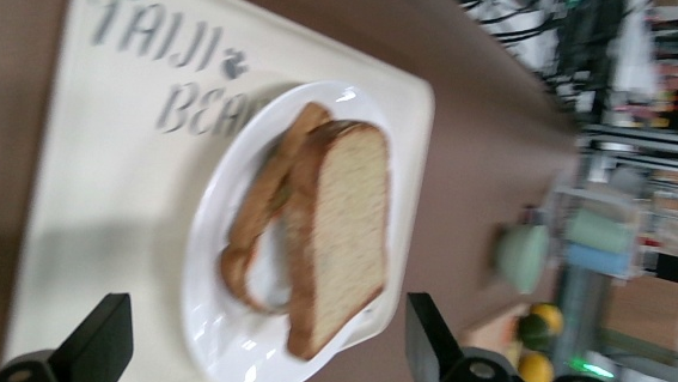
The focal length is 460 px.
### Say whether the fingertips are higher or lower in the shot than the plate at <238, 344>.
higher

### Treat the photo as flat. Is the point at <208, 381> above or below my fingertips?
below

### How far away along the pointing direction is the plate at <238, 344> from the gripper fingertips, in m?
0.163 m

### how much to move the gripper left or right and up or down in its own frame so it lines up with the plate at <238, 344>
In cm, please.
3.4 cm left, then 11.0 cm down

